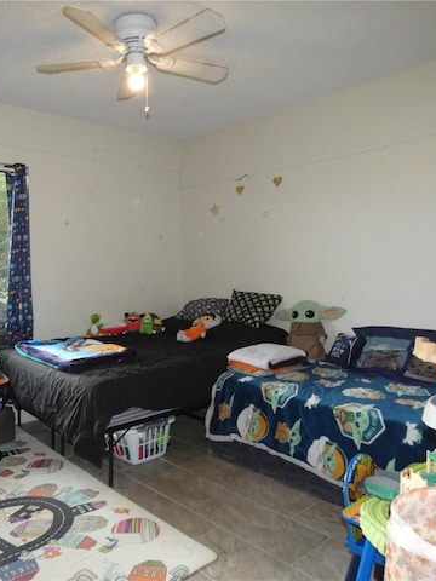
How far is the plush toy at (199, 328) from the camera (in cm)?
377.0
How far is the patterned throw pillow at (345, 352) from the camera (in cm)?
328.4
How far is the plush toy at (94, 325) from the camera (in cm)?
412.5
